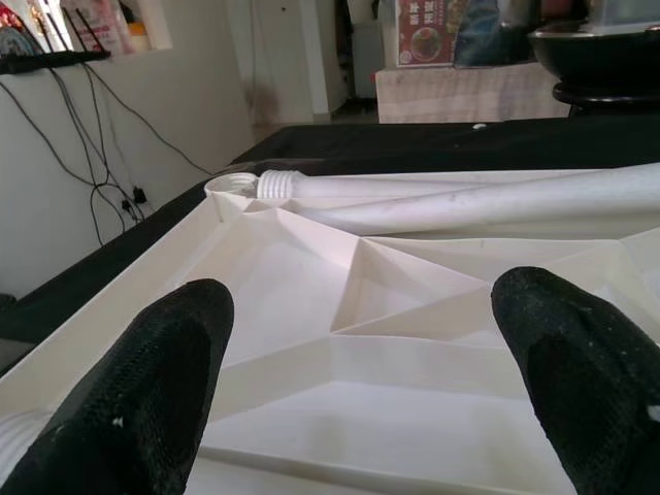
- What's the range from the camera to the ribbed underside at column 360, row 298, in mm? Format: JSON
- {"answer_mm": 266}
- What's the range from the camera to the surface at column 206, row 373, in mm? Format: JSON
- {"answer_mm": 83}
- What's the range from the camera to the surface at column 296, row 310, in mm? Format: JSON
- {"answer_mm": 269}
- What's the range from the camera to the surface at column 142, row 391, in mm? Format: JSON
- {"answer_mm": 63}
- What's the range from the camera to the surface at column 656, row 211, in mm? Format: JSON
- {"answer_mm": 280}
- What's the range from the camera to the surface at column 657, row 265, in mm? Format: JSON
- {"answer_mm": 247}
